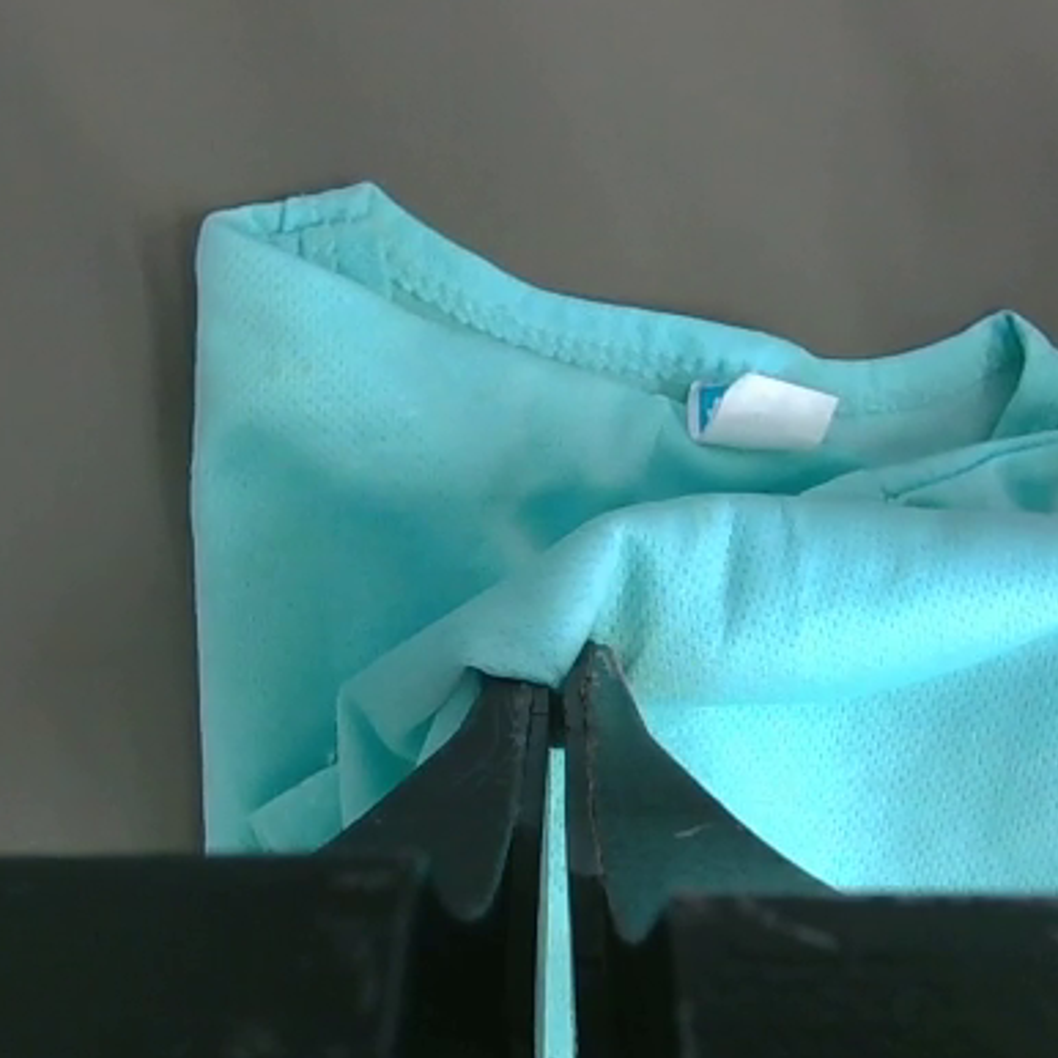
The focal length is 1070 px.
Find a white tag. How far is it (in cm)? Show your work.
Position in the image: (766, 412)
Edges: (761, 376), (761, 450)
Size in the image = 450 - 376 = 74 px
Actual size ~ 1.5 cm
Distance from the camera = focal length * actual size / size in the image = 1070 * 1.5 / 74 = 21.7 cm
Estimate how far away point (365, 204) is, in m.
0.184
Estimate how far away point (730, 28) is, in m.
0.225
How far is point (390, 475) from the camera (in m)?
0.181
